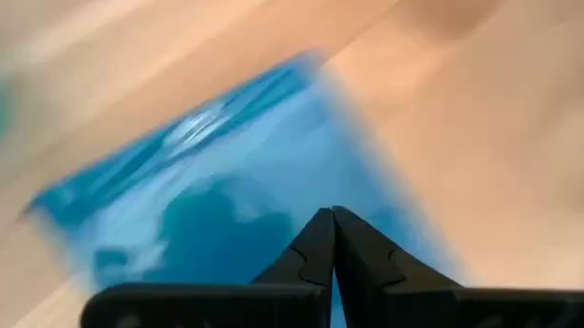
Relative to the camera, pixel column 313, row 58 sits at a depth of 17.1cm.
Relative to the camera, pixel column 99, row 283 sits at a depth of 12.1cm.
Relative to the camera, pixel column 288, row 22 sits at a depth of 17.1cm.
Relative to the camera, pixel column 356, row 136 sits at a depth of 16.8cm.
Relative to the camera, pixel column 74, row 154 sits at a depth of 12.9cm.
